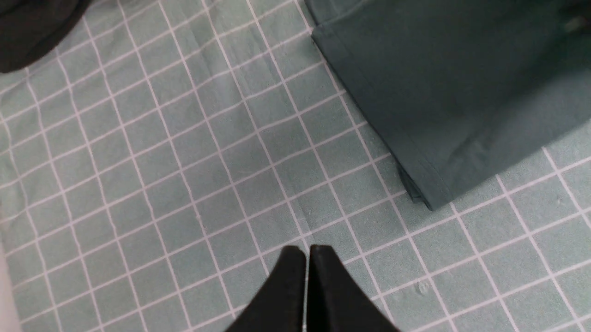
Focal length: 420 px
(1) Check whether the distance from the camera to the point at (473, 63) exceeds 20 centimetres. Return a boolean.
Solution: true
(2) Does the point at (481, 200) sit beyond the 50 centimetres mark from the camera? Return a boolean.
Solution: false
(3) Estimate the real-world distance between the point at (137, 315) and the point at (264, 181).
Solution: 19.5 centimetres
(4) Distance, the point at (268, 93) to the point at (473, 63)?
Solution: 20.8 centimetres
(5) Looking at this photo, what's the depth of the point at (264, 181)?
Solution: 43.4 centimetres
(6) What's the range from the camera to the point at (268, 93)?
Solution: 44.8 centimetres
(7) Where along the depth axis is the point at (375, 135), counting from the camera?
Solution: 41.7 centimetres
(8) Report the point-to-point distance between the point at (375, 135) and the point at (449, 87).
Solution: 8.4 centimetres
